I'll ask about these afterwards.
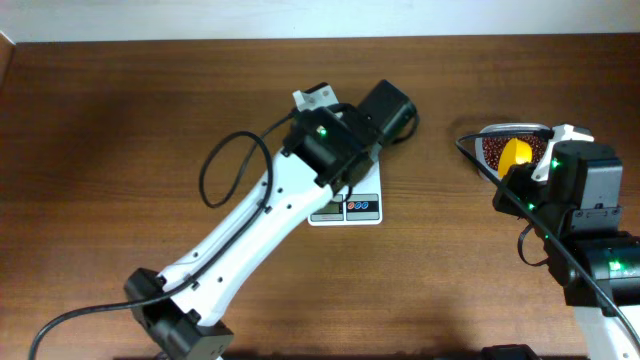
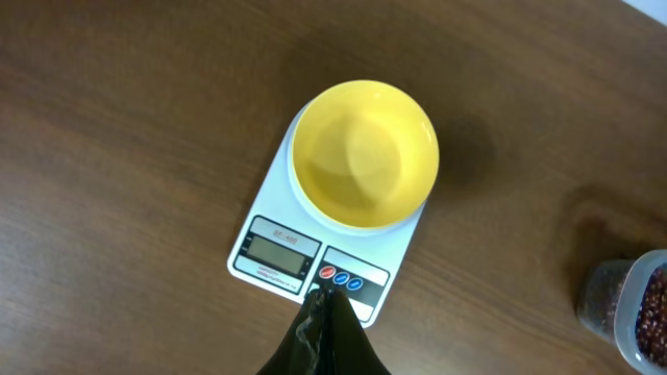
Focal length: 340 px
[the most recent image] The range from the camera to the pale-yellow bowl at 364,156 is 312 millimeters.
